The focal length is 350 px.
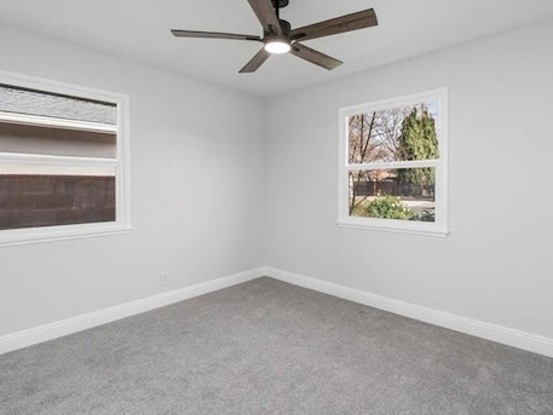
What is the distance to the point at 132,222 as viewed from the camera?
3718mm

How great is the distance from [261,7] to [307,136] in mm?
2543

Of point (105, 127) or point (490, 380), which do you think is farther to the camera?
point (105, 127)

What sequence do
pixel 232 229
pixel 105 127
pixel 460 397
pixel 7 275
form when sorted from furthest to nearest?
1. pixel 232 229
2. pixel 105 127
3. pixel 7 275
4. pixel 460 397

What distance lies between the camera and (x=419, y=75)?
3.21 m

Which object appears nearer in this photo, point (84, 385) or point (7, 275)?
point (84, 385)

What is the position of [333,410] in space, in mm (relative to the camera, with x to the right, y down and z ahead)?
(346, 1200, 2106)

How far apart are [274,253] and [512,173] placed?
310cm

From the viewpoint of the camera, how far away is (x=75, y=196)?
3.42 meters

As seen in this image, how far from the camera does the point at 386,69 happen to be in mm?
3470

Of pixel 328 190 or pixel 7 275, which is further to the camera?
pixel 328 190

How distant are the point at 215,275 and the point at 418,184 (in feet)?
8.70

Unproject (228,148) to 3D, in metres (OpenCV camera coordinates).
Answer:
(-0.61, -0.77, 4.51)

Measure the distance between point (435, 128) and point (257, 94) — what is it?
2.50 meters

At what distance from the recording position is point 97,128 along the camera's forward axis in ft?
11.5

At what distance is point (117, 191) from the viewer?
3.66 meters

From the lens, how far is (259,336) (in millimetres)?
3116

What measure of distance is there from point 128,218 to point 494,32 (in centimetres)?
377

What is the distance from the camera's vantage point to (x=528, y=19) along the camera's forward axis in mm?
2396

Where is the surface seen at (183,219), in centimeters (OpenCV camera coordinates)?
(-105, 13, 412)

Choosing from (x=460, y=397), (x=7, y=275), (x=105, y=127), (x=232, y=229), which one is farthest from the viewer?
(x=232, y=229)

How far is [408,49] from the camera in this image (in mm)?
3030

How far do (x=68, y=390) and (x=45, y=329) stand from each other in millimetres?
965
